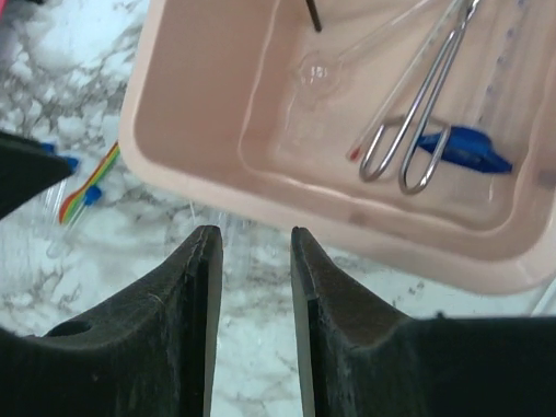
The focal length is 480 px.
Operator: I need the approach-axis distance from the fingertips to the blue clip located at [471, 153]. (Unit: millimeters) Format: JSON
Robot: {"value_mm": 103}
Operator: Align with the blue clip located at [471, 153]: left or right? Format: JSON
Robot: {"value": "right"}
